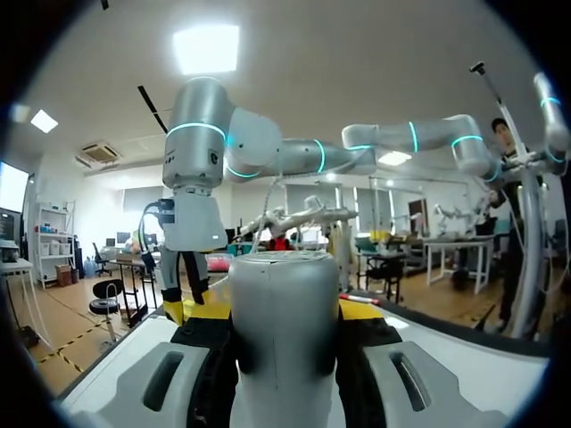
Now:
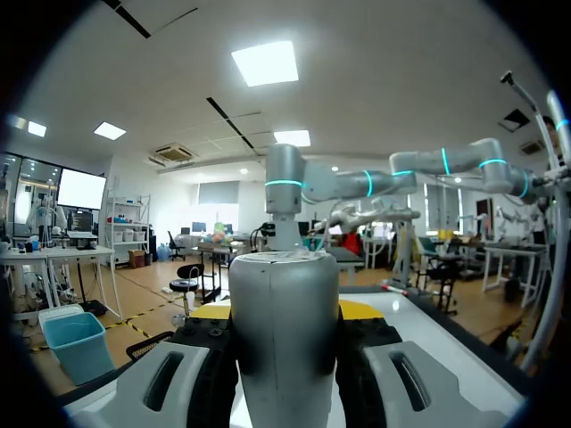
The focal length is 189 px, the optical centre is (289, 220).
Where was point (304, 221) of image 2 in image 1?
[230, 228]
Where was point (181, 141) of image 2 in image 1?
[108, 138]
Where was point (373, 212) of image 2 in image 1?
[308, 211]
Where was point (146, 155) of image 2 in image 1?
[73, 154]
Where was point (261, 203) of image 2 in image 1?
hidden
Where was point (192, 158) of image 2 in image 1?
[117, 159]
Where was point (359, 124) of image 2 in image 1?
[291, 124]
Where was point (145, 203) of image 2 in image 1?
[70, 210]
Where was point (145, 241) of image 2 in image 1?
[71, 254]
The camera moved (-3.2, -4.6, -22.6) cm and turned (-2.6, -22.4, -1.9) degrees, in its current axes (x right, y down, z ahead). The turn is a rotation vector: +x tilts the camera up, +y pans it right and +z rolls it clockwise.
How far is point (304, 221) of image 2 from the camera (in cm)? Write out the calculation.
Same point in image 1: (230, 228)
Lens distortion: small
Without the rotation = (230, 228) rotated by (2.6, 22.4, 1.9) degrees = (306, 218)
Shift in y = 218 - 221 = -3 px, too small to triangulate
Depth by eye ≈ 487.0 cm
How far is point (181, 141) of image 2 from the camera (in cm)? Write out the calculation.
Same point in image 1: (108, 138)
Lens distortion: too large to triangulate
Depth by eye ≈ 299.1 cm
